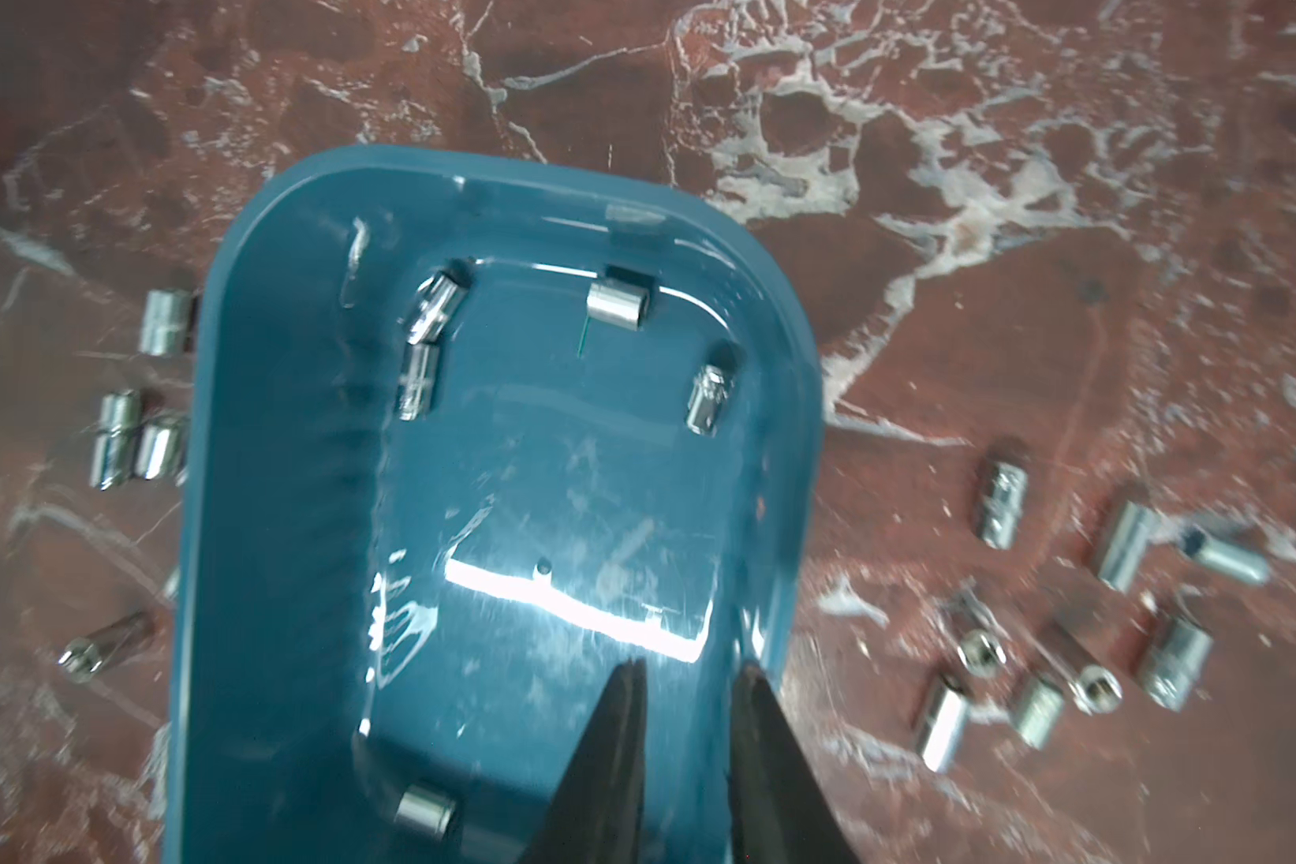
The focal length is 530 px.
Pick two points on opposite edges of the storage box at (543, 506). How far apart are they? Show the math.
True size ≈ 16.9 cm
Edges: (184, 506), (811, 506)
Size in the image = 811 - 184 = 627 px
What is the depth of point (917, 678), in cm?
19.2
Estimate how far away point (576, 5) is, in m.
0.189
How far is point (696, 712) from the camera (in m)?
0.198
